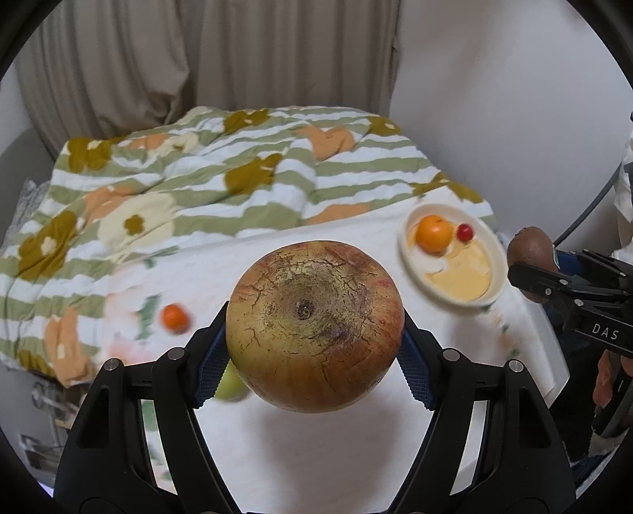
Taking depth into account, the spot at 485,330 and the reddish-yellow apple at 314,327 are 334 mm apart.
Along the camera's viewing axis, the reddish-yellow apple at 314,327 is 70 mm out.
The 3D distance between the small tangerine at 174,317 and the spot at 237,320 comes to 217 mm.
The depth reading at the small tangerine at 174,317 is 236 mm.
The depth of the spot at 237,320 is 77 mm.
